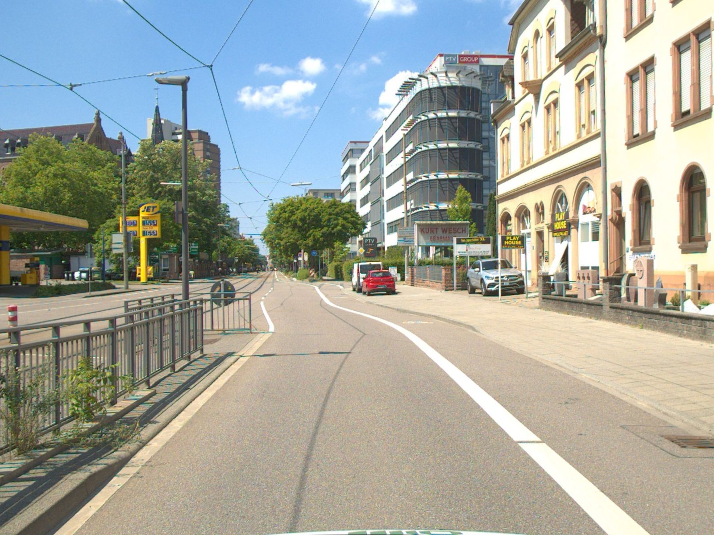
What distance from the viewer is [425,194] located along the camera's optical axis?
77.2 meters

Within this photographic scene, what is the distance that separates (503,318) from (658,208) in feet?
18.9

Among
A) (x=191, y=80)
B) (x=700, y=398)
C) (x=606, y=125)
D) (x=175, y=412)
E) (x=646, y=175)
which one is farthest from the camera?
(x=606, y=125)

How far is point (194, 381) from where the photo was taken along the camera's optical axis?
30.9ft

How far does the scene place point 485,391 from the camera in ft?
29.3

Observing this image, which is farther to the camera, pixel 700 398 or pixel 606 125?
pixel 606 125

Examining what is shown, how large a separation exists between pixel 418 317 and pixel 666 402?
49.0ft

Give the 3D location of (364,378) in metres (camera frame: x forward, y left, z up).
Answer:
(10.01, -0.10, -1.47)

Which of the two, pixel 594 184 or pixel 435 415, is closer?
pixel 435 415

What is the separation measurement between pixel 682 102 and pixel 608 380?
1318cm

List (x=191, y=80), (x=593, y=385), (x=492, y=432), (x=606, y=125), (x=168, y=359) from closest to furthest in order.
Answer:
(x=492, y=432)
(x=593, y=385)
(x=168, y=359)
(x=191, y=80)
(x=606, y=125)

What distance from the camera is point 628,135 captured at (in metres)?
23.3

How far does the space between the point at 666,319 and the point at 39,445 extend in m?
12.6

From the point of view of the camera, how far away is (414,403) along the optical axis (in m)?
8.13

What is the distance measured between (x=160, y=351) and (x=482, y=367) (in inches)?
191

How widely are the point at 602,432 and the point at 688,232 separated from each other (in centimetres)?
1494

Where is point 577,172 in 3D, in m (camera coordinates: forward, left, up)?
(27.88, -8.58, 3.52)

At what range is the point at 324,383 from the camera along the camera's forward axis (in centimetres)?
955

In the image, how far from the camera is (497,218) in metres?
40.8

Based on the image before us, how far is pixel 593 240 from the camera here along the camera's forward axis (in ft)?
89.1

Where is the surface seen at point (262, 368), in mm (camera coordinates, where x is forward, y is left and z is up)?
(10923, 1427, -1454)

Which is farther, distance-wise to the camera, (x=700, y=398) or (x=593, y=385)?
(x=593, y=385)

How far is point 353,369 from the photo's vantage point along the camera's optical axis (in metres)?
10.8
